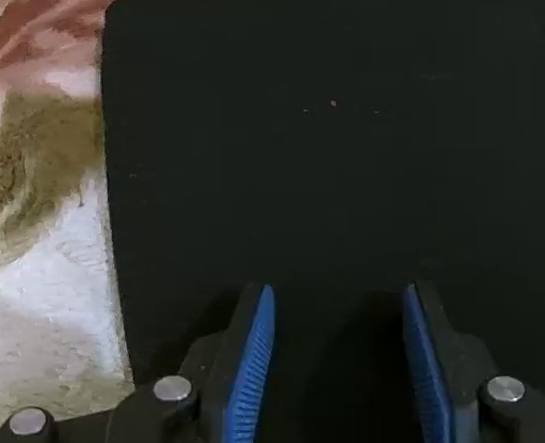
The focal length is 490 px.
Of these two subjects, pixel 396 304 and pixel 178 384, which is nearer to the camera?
pixel 178 384

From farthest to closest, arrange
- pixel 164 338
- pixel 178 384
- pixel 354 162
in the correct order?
pixel 354 162
pixel 164 338
pixel 178 384

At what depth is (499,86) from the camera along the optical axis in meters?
0.171

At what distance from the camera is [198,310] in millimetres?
134

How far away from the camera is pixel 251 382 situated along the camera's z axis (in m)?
0.098

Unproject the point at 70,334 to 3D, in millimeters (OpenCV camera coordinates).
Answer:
(-60, 34, 135)

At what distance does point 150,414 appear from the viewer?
7.7cm

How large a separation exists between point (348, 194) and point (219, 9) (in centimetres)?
9.8

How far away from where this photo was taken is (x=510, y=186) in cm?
15.1

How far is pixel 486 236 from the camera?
0.144 meters

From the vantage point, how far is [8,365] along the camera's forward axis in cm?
13.0

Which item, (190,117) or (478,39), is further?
(478,39)

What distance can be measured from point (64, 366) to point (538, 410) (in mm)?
121

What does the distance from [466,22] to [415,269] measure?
11.9 centimetres

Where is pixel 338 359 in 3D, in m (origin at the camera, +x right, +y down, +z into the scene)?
(0.017, 0.038, 0.130)

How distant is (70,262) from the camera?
0.481ft

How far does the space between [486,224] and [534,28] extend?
112mm

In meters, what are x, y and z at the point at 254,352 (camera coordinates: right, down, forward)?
(-0.004, 0.028, 0.103)

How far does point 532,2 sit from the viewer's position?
199 millimetres

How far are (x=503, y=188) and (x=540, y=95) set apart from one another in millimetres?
52

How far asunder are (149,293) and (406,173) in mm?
88

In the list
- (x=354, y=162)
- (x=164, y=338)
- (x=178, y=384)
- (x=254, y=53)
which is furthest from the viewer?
(x=254, y=53)

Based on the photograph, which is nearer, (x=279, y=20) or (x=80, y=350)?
(x=80, y=350)
